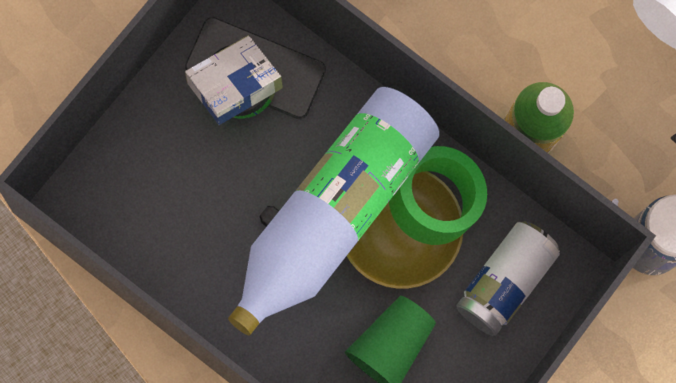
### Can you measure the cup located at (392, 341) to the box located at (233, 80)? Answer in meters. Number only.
0.35

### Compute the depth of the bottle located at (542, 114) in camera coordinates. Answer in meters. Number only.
1.99

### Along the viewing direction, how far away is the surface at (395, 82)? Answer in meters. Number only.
2.09

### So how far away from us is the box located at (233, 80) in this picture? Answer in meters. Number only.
2.03

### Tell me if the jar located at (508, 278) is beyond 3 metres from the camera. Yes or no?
no

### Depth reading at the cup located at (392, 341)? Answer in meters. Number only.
2.00

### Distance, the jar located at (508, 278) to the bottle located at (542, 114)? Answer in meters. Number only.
0.19

